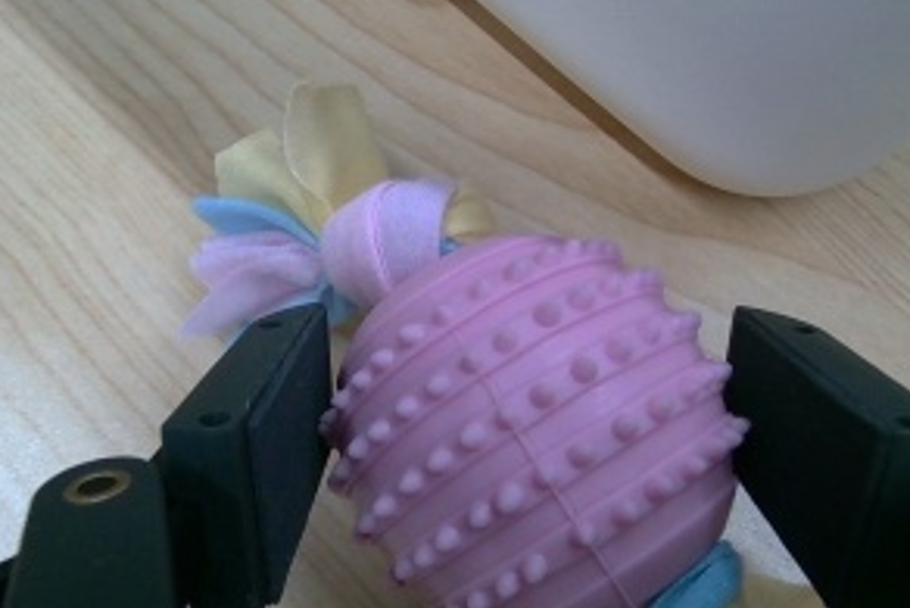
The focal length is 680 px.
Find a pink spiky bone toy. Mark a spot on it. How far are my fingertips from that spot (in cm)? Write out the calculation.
Where the fingertips would meet: pixel (526, 369), depth ≈ 11.2 cm
Pink spiky bone toy: pixel (531, 428), depth ≈ 7.2 cm
Ahead = object depth - fingertip depth = 7.2 - 11.2 = -4.0 cm
Right of the fingertips ≈ -0.3 cm
Down from the fingertips ≈ 0.4 cm
Distance = √(ahead² + right² + down²) = √((-4.0)² + (-0.3)² + 0.4²) = 4.0 cm
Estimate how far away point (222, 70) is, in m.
0.149
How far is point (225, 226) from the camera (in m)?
0.112
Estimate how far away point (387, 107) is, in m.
0.150
